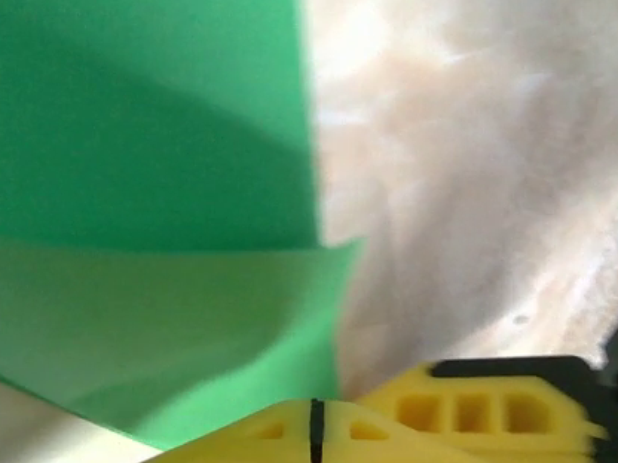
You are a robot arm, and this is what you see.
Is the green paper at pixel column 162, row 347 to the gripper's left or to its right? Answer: Left.
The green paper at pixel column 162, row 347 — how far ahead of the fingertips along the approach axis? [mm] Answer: 8 mm.
